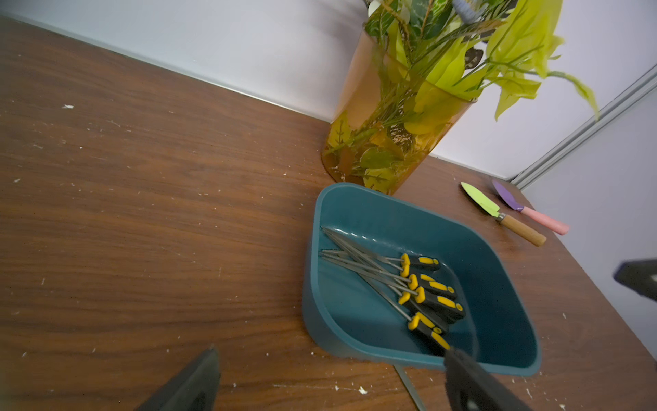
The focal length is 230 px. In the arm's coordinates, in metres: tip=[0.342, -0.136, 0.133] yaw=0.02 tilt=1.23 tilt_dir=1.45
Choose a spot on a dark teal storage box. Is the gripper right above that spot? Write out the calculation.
Dark teal storage box: at (354, 326)
Going straight down, the gripper lands at: (270, 395)
Offset right in the image ~ 0.075 m
Offset up in the image ~ 0.058 m
Image right, in the arm's axes = (cos(yaw), sin(yaw)) = (cos(0.02), sin(0.02)) = (1.000, 0.020)
Image up, in the arm's axes = (-sin(yaw), cos(yaw)) = (-0.020, 1.000)
Move = offset right * image right + offset up * image up = 0.075 * (1.000, 0.020) + 0.058 * (-0.020, 1.000) = (0.074, 0.060) m
New position = tip + move = (0.342, -0.136) + (0.074, 0.060) = (0.416, -0.076) m
Distance to move = sqrt(0.074**2 + 0.060**2) = 0.095 m
Lined up (within 0.02 m)? 0.095 >= 0.02, so no
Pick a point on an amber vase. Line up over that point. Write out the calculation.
Amber vase: at (395, 116)
Going straight down, the gripper lands at: (270, 395)
Offset right in the image ~ 0.086 m
Offset up in the image ~ 0.256 m
Image right, in the arm's axes = (cos(yaw), sin(yaw)) = (cos(0.02), sin(0.02)) = (1.000, 0.020)
Image up, in the arm's axes = (-sin(yaw), cos(yaw)) = (-0.020, 1.000)
Move = offset right * image right + offset up * image up = 0.086 * (1.000, 0.020) + 0.256 * (-0.020, 1.000) = (0.081, 0.258) m
New position = tip + move = (0.342, -0.136) + (0.081, 0.258) = (0.423, 0.122) m
Distance to move = sqrt(0.081**2 + 0.258**2) = 0.270 m
Lined up before the move (within 0.02 m)? 0.270 >= 0.02, so no
